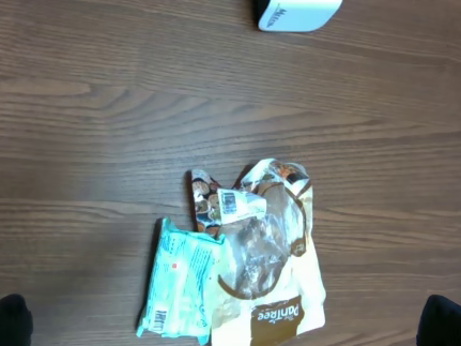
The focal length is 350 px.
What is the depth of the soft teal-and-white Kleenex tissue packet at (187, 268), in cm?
37.0
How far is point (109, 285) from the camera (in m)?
0.37
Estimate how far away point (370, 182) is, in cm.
45.7
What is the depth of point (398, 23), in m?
0.47
